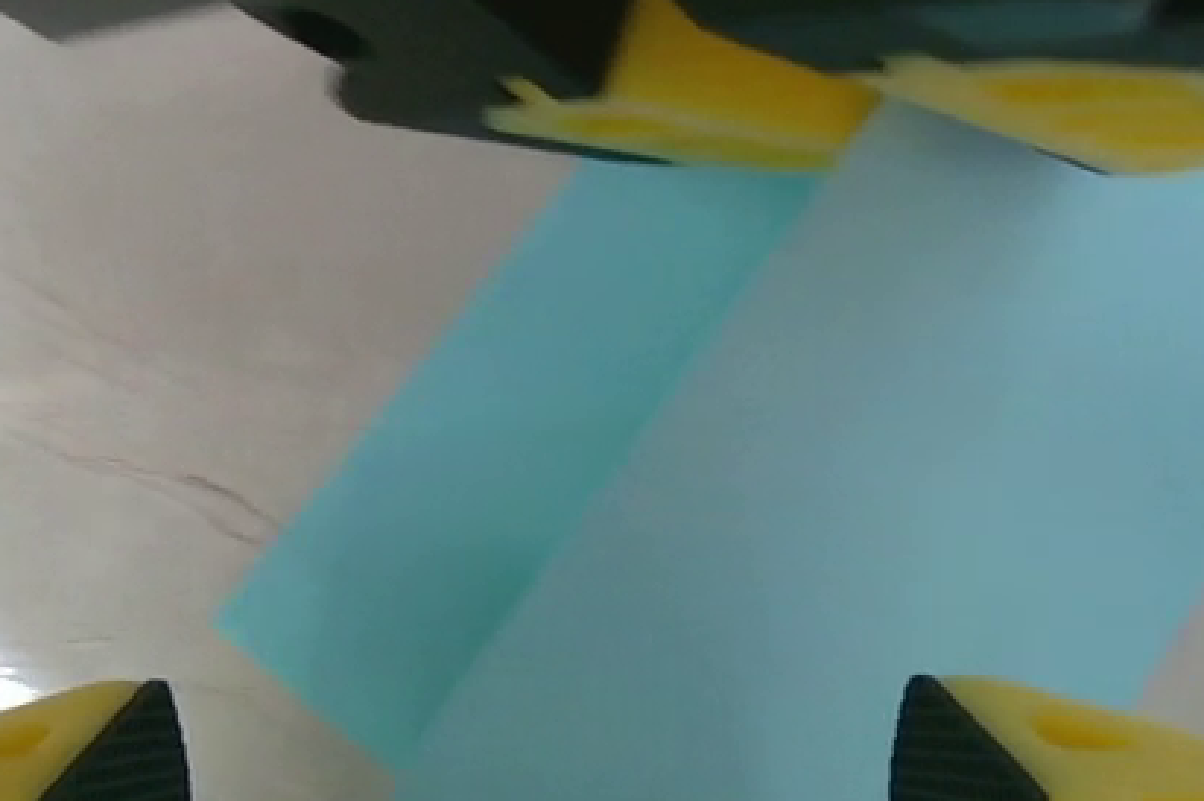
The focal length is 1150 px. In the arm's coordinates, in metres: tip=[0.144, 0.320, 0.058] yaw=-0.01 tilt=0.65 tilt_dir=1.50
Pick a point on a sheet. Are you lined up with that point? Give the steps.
Sheet: pixel (916, 477)
Spot straight below the gripper: (520, 669)
Gap right in the image ≈ 0.043 m
Gap up in the image ≈ 0.021 m
Image right, in the arm's axes = (cos(yaw), sin(yaw)) = (cos(-0.01), sin(-0.01)) = (1.000, -0.010)
Image up, in the arm's axes = (-sin(yaw), cos(yaw)) = (0.010, 1.000)
Move = gap right · image right + gap up · image up = 0.043 · (1.000, -0.010) + 0.021 · (0.010, 1.000) = (0.043, 0.021) m
Target = tip + move = (0.144, 0.320) + (0.043, 0.021) = (0.187, 0.341) m
Length of the move = √(0.043² + 0.021²) = 0.048 m
Lined up (within 0.02 m)? 0.048 ≥ 0.02, so no
